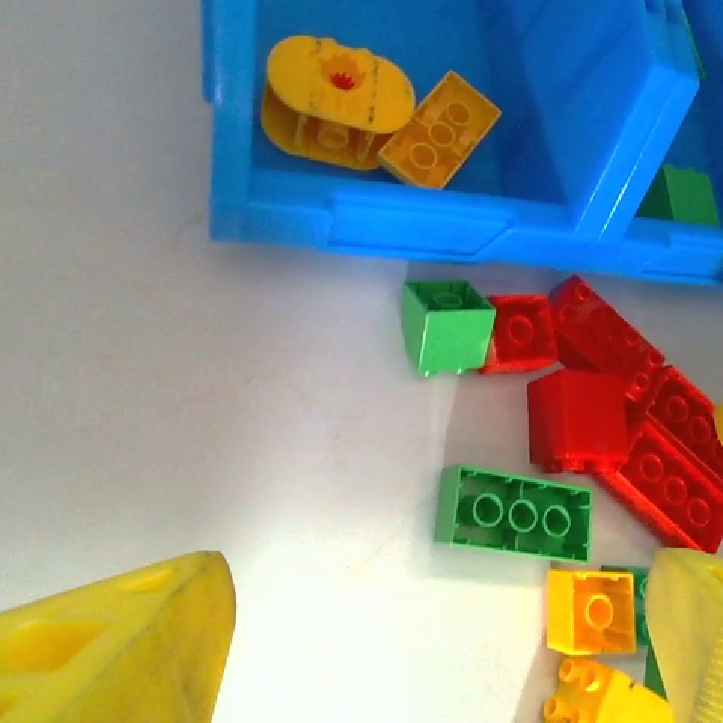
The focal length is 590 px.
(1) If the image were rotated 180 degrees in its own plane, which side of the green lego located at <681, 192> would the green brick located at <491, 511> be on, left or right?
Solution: Right
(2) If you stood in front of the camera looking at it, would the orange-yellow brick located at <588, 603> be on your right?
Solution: No
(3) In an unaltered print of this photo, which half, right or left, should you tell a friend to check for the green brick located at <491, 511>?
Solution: Right
